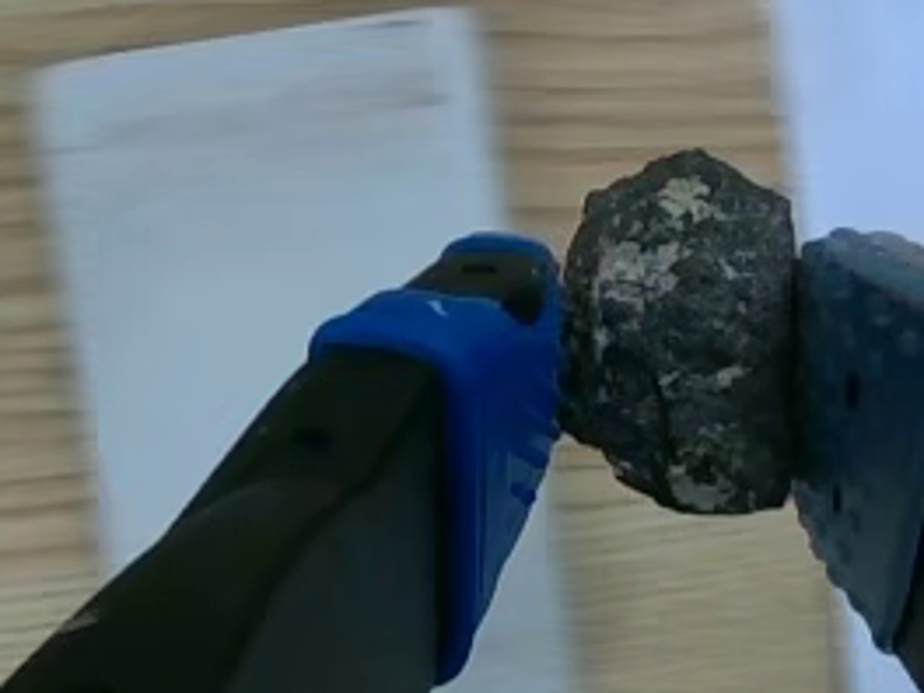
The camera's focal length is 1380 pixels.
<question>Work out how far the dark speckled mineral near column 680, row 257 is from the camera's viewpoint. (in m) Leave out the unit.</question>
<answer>0.128</answer>
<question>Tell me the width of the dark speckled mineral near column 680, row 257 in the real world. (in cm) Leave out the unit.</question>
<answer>2.2</answer>
